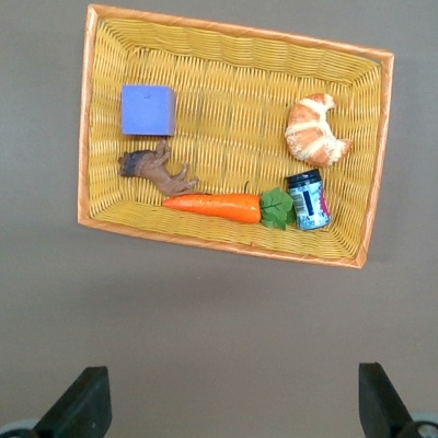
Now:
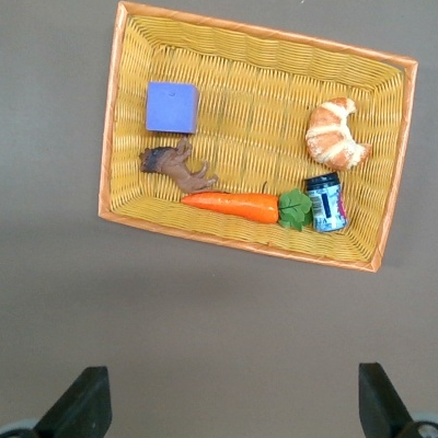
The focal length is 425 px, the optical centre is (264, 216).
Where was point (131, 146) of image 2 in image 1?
[109, 150]
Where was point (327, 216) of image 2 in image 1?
[310, 213]
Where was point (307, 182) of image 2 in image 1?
[288, 180]
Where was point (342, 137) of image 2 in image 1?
[321, 133]
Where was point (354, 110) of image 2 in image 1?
[333, 105]
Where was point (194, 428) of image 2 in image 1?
[186, 433]
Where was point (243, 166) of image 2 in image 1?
[224, 167]
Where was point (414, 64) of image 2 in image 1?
[390, 56]
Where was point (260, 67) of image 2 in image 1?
[236, 66]
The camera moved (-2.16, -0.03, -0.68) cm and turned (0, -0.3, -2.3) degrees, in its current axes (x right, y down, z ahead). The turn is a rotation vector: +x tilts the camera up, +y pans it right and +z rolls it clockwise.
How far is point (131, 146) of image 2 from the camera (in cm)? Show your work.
Same point in image 1: (109, 150)
Lens distortion: small
Corrected for the turn = (109, 150) rotated by (0, 0.3, 2.3) degrees = (114, 144)
Shift in x = 114 − 131 = -17 px
Pixels from centre = 114 − 264 = -150 px
Depth = (focal length × move right − pixels from centre × move ahead) / shift = (425 × (-2.16) − (-150) × (-0.68)) / (-17) = (-918 − 102) / (-17) = -1020 / (-17) = 60.0 cm
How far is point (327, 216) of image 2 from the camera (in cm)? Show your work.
Same point in image 1: (310, 213)
Lens distortion: small
Corrected for the turn = (310, 213) rotated by (0, 0.3, 2.3) degrees = (312, 215)
Shift in x = 312 − 327 = -15 px
Pixels from centre = 312 − 264 = 48 px
Depth = (focal length × move right − pixels from centre × move ahead) / shift = (425 × (-2.16) − 48 × (-0.68)) / (-15) = (-918 − (-32.64)) / (-15) = -885.36 / (-15) = 59.0 cm
